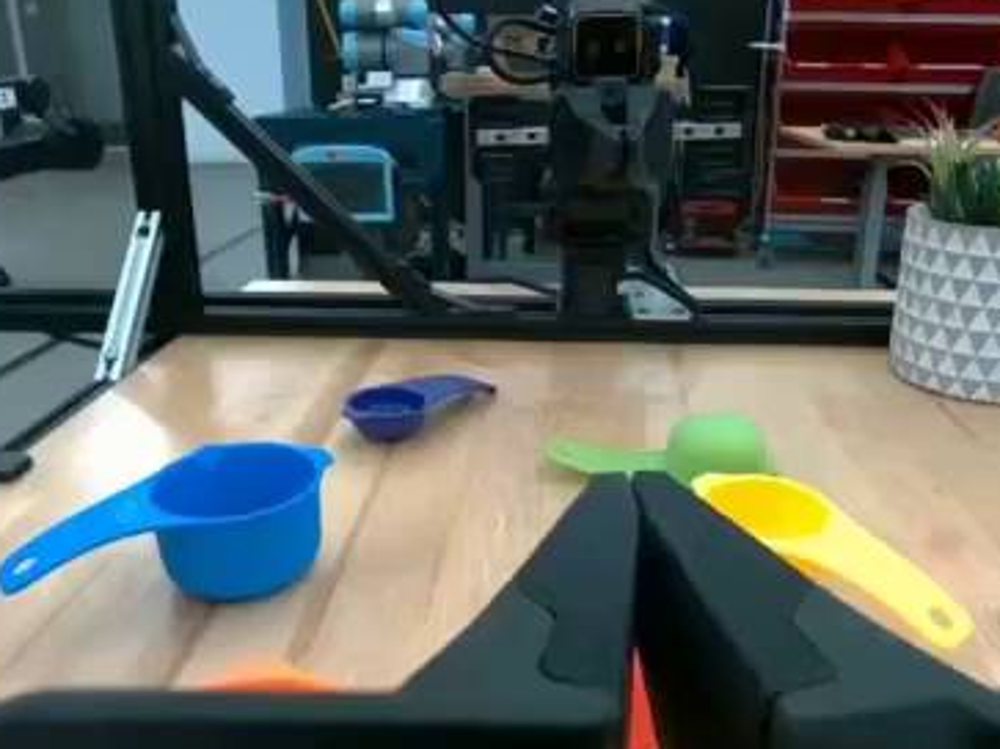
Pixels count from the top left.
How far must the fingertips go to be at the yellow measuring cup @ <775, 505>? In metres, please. Around 0.343m.
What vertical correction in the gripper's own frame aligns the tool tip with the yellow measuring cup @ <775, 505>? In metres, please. Down 0.163m.
